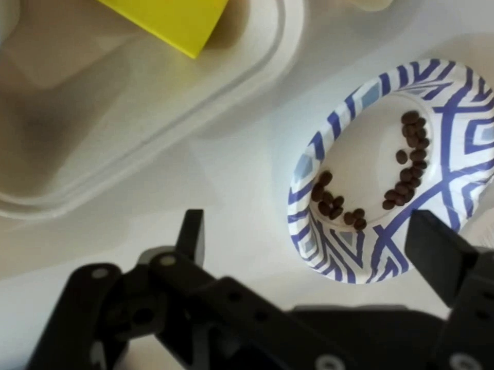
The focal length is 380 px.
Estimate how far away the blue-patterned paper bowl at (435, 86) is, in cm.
22.9
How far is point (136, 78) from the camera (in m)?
0.186
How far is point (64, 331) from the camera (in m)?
0.086
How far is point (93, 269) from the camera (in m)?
0.109
